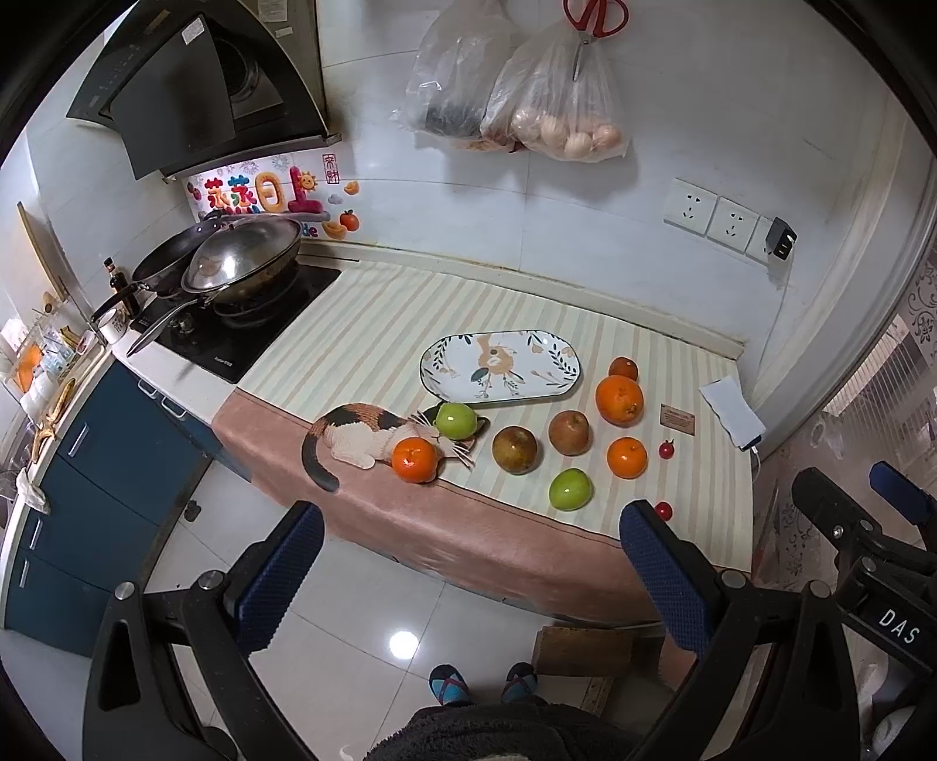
Is the width of the green apple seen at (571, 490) under 30 millimeters? (Y/N)

N

Please say which way the small brown card must be moved horizontally for it to be centred in this photo.

left

